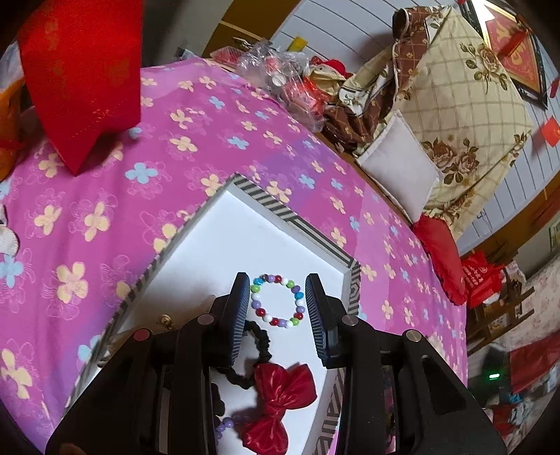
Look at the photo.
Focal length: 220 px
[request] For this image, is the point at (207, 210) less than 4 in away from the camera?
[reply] Nope.
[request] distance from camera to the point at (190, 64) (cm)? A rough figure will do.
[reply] 41 cm.
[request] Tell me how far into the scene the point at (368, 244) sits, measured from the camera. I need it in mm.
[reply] 428 mm.
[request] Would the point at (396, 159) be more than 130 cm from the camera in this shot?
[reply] Nope.
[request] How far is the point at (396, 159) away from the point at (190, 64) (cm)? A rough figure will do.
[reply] 83 cm.
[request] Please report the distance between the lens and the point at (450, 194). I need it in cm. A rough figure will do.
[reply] 83 cm.
